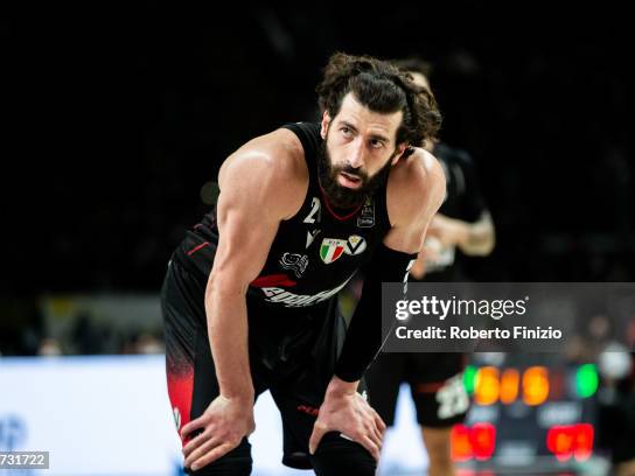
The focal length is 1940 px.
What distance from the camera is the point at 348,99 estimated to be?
545 centimetres

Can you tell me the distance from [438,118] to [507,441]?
6.79 m

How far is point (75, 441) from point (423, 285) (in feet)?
13.4

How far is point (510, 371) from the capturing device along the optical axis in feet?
40.7

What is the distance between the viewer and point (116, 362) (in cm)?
1270

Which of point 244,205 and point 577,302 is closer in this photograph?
point 244,205

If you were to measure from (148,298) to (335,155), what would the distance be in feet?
58.7

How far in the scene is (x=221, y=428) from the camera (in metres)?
5.65

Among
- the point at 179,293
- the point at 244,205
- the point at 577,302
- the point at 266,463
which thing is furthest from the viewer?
the point at 577,302

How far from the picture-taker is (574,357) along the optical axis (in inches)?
529

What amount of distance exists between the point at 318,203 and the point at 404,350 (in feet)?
11.3

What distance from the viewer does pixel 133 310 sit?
22953 mm

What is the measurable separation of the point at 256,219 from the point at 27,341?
13.6 meters

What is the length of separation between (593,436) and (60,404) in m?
3.53

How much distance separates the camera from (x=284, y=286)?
5.95m

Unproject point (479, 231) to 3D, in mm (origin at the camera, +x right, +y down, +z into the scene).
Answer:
(773, -31, 9281)

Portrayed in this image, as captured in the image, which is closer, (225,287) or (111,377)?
(225,287)

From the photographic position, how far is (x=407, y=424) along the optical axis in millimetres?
13109

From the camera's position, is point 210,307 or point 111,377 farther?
point 111,377

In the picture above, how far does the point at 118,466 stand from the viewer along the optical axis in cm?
1246

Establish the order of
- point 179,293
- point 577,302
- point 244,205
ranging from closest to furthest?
1. point 244,205
2. point 179,293
3. point 577,302

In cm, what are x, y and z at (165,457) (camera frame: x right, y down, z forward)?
(-98, 142, 1251)

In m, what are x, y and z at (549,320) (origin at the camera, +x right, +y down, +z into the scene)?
(1.47, 0.52, 12.32)
